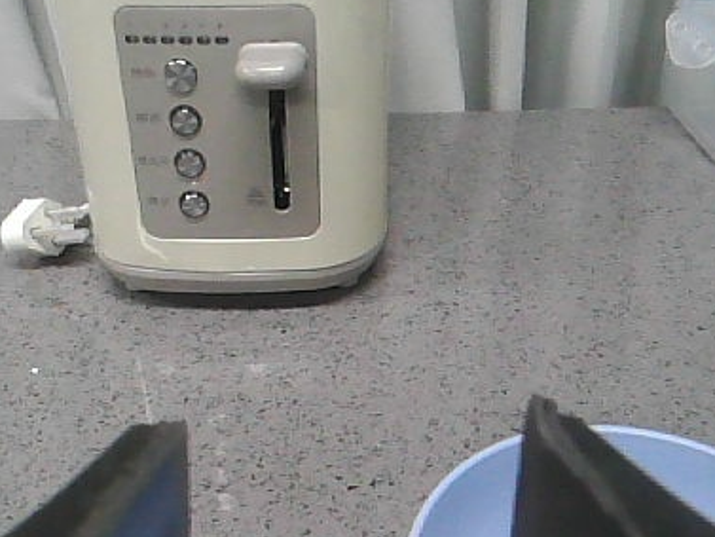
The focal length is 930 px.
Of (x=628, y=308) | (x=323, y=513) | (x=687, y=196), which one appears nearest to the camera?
(x=323, y=513)

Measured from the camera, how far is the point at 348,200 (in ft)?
1.428

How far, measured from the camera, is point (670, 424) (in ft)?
1.291

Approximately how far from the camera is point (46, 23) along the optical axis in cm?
64.3

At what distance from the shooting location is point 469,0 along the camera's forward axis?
64.6 cm

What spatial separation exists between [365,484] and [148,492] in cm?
27.4

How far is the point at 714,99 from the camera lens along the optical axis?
59.2 cm

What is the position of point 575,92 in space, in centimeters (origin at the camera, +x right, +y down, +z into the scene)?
(16.2, -13.1, 69.2)

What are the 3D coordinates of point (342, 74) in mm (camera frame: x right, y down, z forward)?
(-7, -83, 399)

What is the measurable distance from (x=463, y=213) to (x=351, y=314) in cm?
12.3

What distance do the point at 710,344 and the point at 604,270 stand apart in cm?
7.3

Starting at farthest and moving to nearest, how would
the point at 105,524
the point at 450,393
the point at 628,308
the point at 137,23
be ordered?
the point at 628,308 → the point at 450,393 → the point at 137,23 → the point at 105,524

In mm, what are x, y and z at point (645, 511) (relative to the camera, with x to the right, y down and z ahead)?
(28, 23, 90)

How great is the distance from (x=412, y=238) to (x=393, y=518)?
20.7 centimetres

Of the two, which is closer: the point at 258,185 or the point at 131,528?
the point at 131,528

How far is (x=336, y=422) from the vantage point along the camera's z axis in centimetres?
39.4

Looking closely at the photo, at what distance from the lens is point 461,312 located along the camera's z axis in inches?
18.21

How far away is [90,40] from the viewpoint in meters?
0.388

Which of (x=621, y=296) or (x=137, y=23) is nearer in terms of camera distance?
(x=137, y=23)

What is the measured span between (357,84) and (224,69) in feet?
0.190

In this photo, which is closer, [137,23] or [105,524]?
[105,524]

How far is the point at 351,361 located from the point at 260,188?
9.0 centimetres

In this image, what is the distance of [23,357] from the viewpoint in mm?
432
